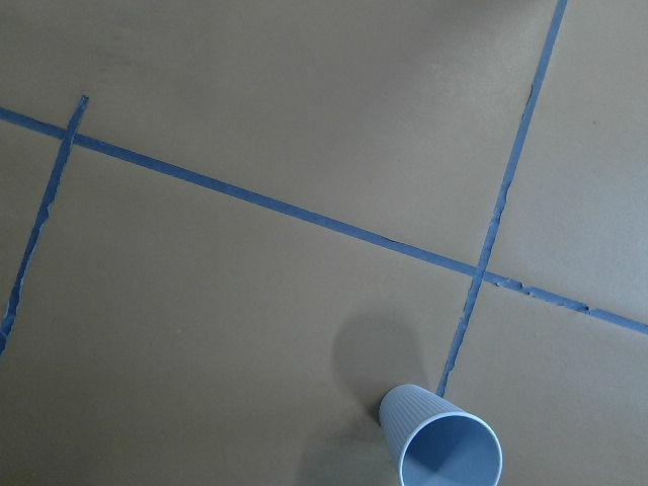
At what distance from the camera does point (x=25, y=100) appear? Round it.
40 centimeters.
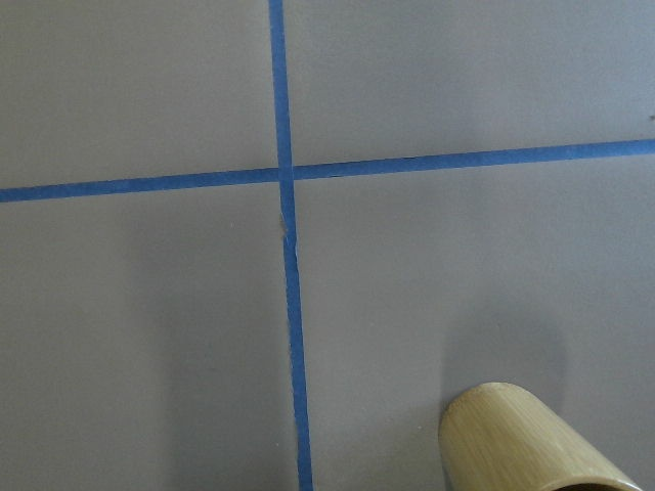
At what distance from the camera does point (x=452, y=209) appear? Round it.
34 centimeters.
